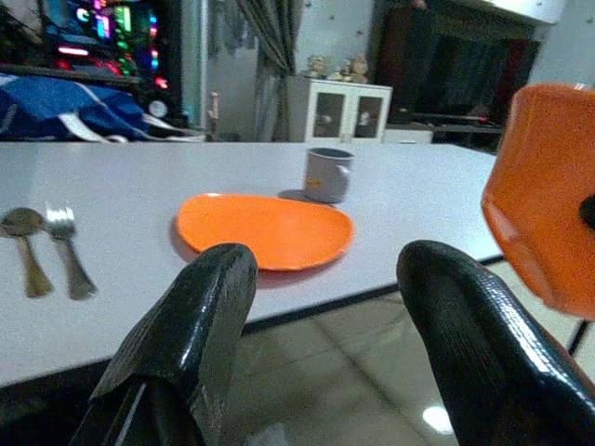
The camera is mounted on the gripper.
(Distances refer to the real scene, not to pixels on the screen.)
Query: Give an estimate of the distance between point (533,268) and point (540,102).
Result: Just about 10.2 cm.
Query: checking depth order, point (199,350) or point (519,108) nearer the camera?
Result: Point (199,350) is in front.
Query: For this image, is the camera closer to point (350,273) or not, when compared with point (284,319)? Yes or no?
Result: No.
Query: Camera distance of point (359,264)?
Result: I'd say 43.0 cm.
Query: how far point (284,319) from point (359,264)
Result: Roughly 12.8 cm.
